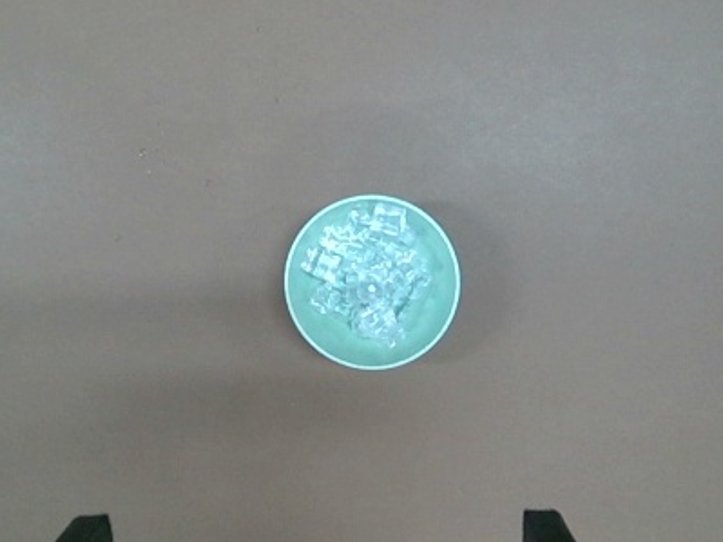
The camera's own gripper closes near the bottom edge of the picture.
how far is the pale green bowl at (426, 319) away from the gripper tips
40cm
